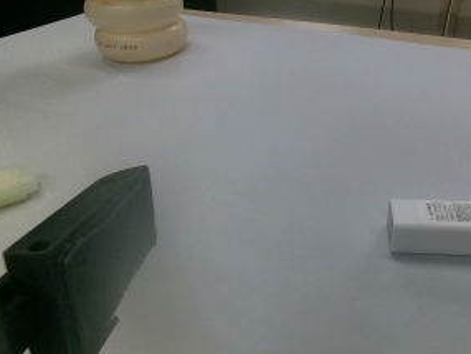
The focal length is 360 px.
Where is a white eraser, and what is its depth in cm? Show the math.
Position in the image: (432, 225)
Endpoints: (440, 254), (442, 203)
Span in the image = sqrt((442 - 440)^2 + (254 - 203)^2) = 51 px
Physical span ≈ 2.3 cm
Distance from the camera = focal length * physical span / span in the image = 360 * 2.3 / 51 = 16.2 cm
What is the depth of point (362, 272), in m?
0.163
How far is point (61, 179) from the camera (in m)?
0.229
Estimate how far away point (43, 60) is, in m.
0.408
